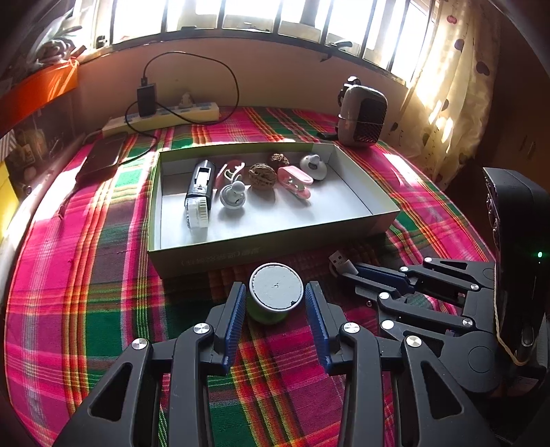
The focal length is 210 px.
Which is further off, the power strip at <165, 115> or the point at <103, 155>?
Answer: the power strip
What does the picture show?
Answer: A black gripper reaches towards a round, white-topped object on a table with a colourful checked covering, in front of an open box of small items.
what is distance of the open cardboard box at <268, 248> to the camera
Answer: 16.3 cm
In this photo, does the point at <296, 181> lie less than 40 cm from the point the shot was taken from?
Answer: yes
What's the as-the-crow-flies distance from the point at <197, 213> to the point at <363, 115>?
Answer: 35.3 cm
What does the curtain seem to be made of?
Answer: It seems to be made of thin fabric.
